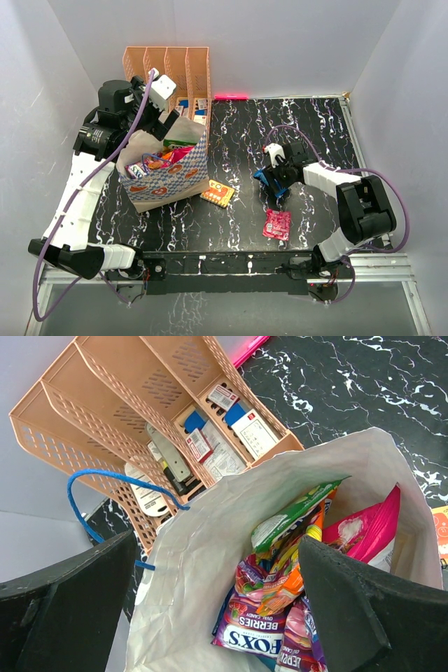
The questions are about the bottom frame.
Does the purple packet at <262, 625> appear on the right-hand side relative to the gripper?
Yes.

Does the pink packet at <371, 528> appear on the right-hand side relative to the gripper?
Yes.

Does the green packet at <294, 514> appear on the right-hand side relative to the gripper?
Yes.

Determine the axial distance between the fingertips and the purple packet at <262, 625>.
~3.2 cm.

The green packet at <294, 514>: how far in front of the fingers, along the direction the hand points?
~11.7 cm.

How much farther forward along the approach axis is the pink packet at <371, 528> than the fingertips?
~5.1 cm.

